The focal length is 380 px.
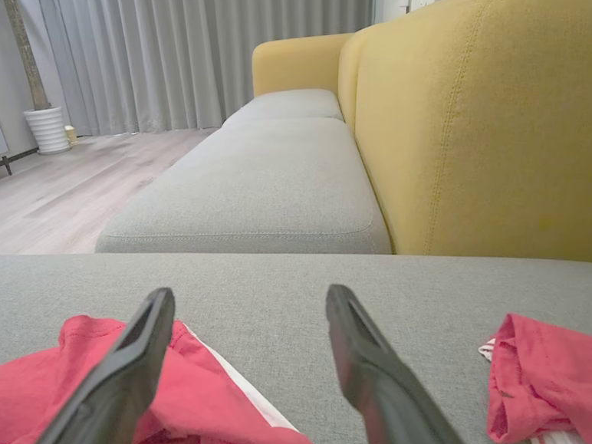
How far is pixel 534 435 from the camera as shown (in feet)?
0.781

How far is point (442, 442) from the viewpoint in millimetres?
62

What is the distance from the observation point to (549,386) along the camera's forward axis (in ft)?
0.799

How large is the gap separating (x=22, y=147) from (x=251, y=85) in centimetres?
216.4

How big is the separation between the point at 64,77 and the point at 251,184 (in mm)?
3993

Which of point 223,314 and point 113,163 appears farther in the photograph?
point 113,163

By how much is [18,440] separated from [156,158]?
2.804 m

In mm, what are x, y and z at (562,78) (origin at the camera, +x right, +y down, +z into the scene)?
(313, -168, 503)

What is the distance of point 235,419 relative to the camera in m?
0.177

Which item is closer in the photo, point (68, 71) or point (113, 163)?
point (113, 163)

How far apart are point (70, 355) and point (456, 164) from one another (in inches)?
20.49

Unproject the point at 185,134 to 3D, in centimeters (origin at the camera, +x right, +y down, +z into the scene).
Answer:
(-106.5, -83.7, 362.8)

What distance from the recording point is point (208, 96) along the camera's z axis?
3.795 meters

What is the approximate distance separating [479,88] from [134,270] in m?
0.492

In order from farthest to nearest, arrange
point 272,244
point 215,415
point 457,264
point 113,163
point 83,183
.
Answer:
1. point 113,163
2. point 83,183
3. point 272,244
4. point 457,264
5. point 215,415

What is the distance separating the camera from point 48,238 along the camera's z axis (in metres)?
1.509

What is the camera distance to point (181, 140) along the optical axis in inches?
131.61

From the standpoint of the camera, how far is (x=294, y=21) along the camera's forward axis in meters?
3.558

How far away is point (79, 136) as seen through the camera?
12.985 ft

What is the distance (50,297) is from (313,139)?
927 millimetres

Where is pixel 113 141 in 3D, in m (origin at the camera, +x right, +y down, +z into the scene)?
(-1.777, -0.791, 3.580)

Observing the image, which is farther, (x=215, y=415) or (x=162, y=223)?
(x=162, y=223)

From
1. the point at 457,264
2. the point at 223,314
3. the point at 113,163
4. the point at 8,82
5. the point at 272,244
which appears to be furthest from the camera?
the point at 8,82
